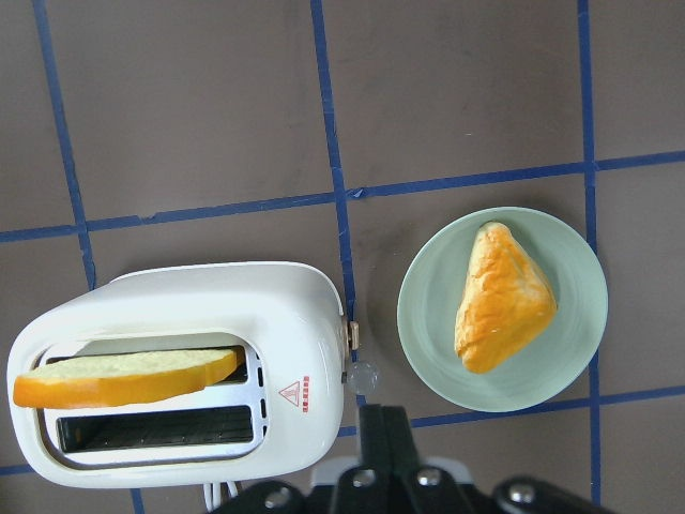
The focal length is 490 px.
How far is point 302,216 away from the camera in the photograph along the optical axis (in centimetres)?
46.9

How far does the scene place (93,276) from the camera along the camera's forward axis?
47.7cm

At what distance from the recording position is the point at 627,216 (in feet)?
1.56

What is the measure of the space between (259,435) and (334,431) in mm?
51

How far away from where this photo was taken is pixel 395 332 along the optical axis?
1.609 feet

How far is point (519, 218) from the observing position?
455 millimetres

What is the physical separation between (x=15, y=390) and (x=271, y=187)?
267mm

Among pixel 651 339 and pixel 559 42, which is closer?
pixel 559 42

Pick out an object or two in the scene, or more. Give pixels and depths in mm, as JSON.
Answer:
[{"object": "toaster", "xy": [181, 321], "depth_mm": 318}]

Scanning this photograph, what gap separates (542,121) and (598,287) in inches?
6.52

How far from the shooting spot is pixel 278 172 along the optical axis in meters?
0.46

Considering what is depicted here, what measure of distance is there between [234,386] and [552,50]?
1.298 ft

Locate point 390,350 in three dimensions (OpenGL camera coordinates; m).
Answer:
(0.041, -0.097, -0.494)

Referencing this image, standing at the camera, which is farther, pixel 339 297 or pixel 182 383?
pixel 339 297

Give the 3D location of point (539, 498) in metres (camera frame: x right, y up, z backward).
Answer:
(0.040, -0.051, -0.102)

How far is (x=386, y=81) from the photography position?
45.0 centimetres

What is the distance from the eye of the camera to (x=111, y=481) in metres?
0.34

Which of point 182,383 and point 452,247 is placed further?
point 452,247
